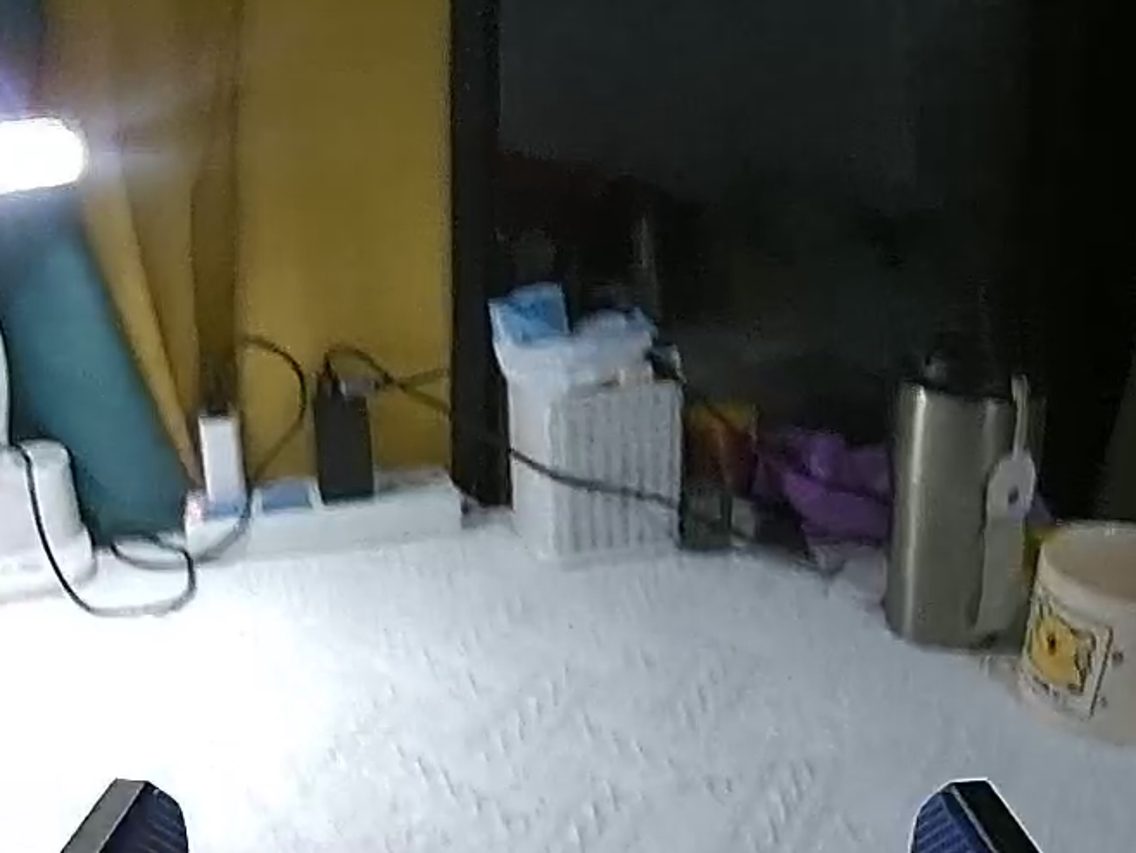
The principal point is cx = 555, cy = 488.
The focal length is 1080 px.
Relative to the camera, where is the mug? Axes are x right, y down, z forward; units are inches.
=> 11.0, 2.6, 18.7
